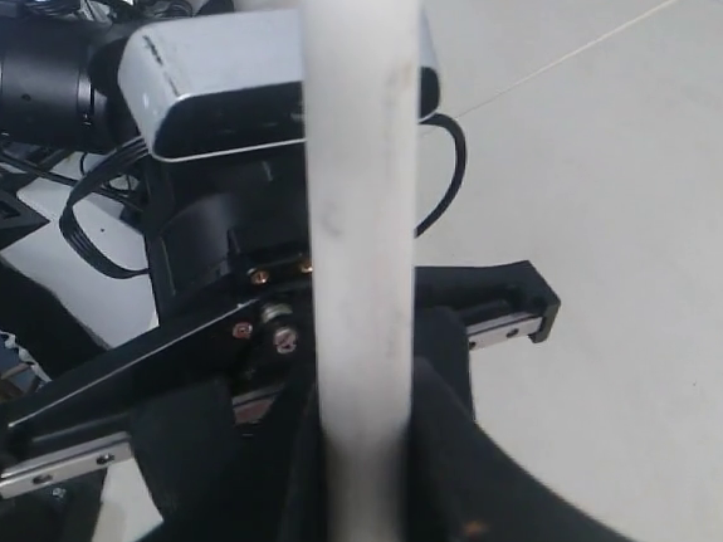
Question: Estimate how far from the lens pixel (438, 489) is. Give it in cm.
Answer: 7.6 centimetres

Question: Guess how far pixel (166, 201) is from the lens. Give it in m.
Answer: 0.186 metres

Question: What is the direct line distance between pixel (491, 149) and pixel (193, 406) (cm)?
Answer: 53.7 centimetres

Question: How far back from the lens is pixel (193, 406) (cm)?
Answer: 14.8 centimetres

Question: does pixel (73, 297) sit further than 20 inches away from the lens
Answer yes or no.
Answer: yes

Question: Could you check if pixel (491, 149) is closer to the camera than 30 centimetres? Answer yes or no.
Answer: no

